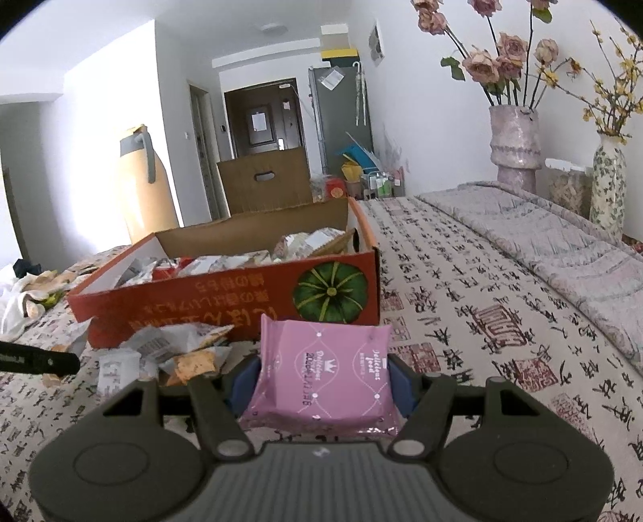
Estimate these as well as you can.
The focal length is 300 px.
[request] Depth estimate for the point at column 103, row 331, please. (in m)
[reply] 0.257 m
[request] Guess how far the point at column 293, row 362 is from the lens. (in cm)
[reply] 13.1 cm
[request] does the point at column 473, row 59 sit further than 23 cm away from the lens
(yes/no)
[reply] yes
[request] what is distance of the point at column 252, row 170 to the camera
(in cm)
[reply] 121.8 cm
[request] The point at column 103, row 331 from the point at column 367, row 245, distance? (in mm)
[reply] 287 mm
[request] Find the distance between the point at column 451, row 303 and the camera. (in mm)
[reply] 266 mm
